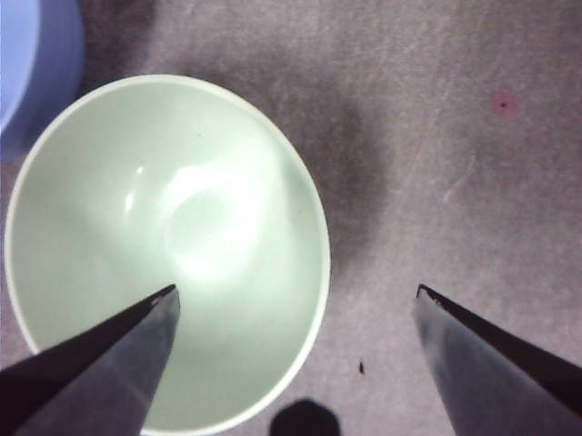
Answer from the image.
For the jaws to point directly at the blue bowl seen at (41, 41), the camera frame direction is up.
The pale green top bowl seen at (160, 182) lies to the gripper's left.
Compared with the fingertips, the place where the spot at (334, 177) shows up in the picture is higher.
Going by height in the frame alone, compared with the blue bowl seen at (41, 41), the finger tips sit lower.
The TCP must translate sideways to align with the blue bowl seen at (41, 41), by 104 millimetres to the left.
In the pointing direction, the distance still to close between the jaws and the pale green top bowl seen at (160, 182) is 82 millimetres.
